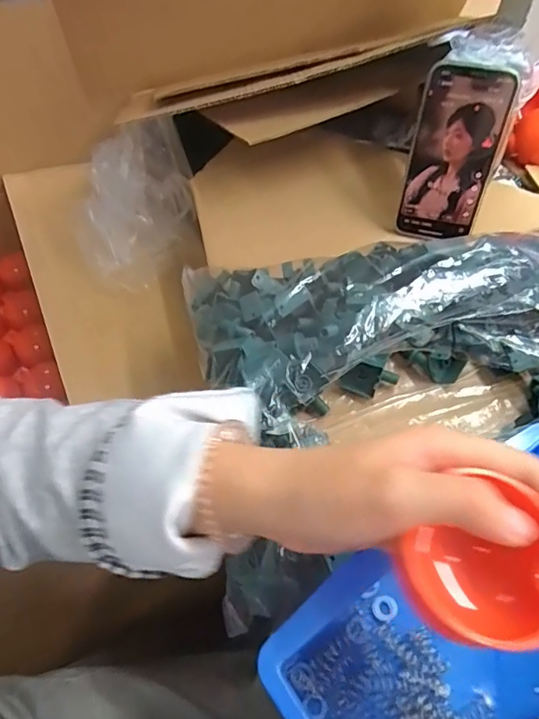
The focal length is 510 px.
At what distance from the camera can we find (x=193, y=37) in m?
0.57

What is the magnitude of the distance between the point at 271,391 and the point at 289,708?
18.2 centimetres

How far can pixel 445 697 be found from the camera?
0.895 feet

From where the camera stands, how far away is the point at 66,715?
15.83 inches

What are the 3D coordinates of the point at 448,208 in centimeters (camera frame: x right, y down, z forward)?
(17.0, -14.3, 47.9)

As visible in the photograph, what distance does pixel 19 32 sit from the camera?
0.58m

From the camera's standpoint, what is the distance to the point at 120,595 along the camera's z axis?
501 mm

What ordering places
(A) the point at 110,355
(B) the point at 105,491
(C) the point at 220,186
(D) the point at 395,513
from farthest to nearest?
(C) the point at 220,186, (A) the point at 110,355, (B) the point at 105,491, (D) the point at 395,513

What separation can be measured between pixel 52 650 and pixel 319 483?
0.41 m

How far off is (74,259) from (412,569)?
1.500ft

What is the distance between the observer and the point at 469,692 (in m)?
0.28

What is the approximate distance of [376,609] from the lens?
0.30 meters

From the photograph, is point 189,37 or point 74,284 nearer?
point 74,284

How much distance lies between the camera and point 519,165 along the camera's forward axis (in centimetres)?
59.3

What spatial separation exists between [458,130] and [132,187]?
354 mm

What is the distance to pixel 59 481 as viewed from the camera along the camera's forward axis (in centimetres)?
26.3

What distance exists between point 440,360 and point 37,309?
522mm

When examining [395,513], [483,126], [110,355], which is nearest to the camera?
[395,513]

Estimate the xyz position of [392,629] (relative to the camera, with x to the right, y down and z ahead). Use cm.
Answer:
(7.1, 15.6, 29.2)

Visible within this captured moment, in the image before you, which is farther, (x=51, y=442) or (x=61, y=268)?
(x=61, y=268)

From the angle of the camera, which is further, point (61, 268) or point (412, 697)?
point (61, 268)

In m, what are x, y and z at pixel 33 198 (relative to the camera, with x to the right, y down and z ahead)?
(-0.287, -0.196, 0.616)

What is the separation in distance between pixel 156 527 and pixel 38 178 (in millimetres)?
569
